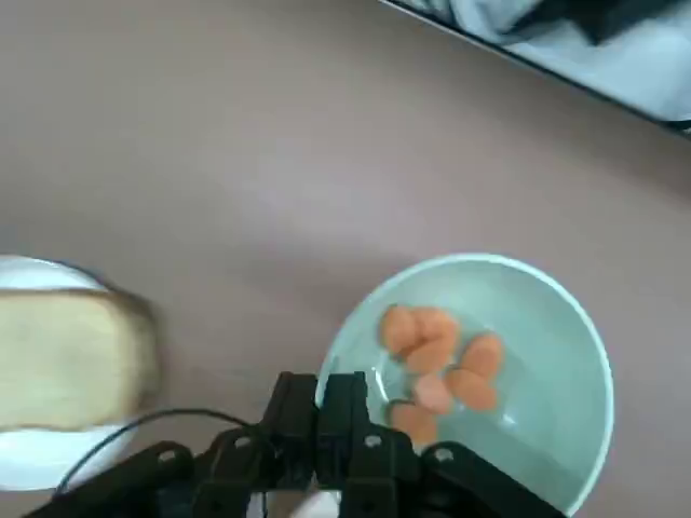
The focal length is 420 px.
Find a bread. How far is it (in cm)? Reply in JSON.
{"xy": [78, 364], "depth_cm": 30.8}
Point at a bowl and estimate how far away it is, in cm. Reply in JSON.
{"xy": [545, 434], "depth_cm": 16.4}
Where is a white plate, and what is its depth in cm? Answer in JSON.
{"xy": [37, 458], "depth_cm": 33.8}
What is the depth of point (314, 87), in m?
0.33
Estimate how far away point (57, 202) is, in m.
0.34
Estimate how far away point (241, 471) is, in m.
0.09
